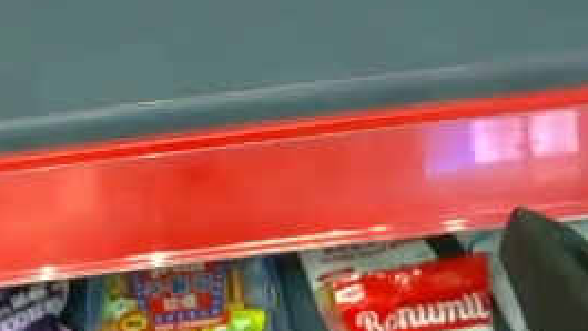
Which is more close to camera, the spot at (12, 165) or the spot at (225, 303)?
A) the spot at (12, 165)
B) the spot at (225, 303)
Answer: A)
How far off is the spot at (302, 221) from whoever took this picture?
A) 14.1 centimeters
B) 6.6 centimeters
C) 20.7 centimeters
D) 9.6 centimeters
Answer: C)
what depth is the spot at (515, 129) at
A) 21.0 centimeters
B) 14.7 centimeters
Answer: A)
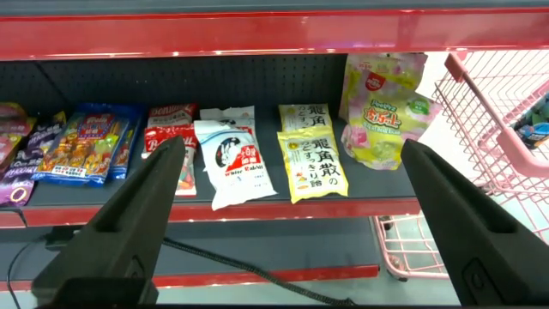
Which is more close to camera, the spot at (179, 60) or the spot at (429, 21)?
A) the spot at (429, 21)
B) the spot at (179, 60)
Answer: A)
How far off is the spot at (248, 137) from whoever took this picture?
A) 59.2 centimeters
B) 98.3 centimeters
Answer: A)
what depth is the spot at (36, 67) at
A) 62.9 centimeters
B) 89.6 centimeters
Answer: A)
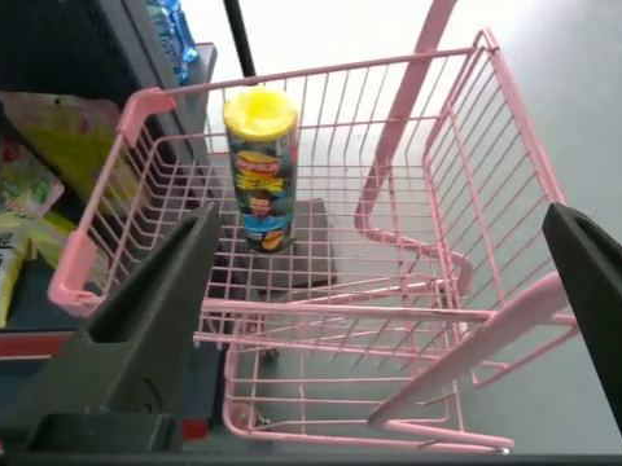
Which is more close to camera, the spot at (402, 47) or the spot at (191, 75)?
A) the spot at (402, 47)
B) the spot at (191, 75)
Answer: B)
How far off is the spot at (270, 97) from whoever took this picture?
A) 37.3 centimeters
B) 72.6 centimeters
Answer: A)
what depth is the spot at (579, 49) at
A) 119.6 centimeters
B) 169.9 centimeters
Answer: B)
